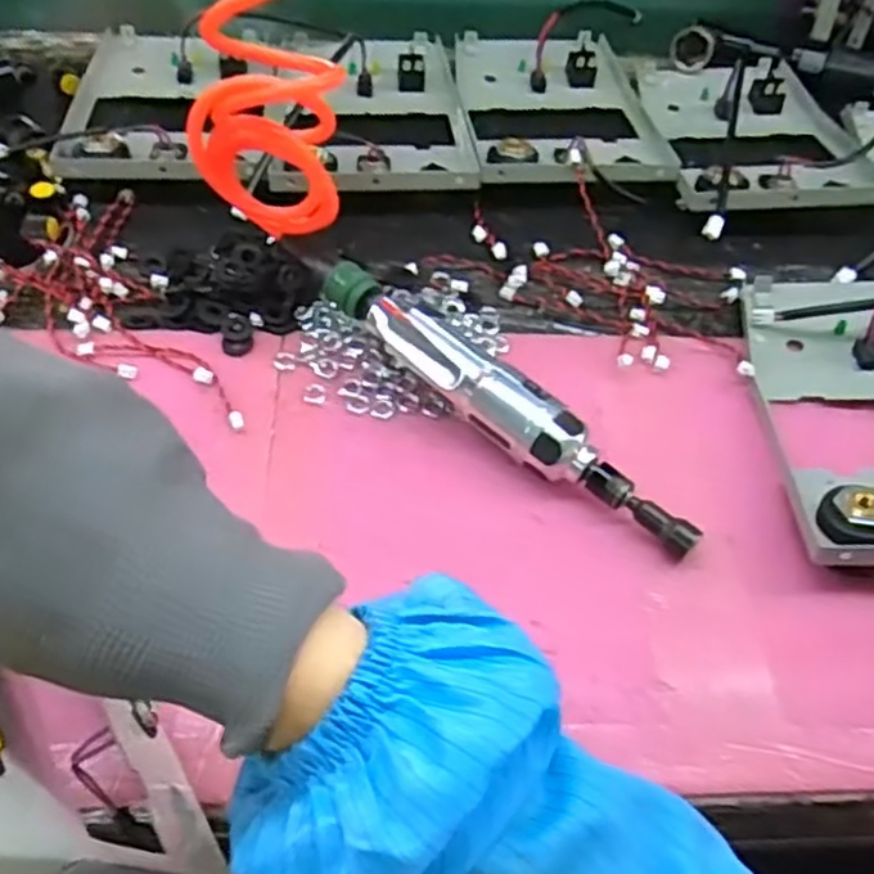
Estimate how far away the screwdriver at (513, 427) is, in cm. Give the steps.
Opposite edges: (330, 265), (689, 552)
Physical size across the view: about 25.3 cm
Size in pixels = sqrt((689 - 330)^2 + (552 - 265)^2) = 460 px
Focal length: about 850 px
Distance = focal length * physical size / size in pixels = 850 * 25.3 / 460 = 46.8 cm
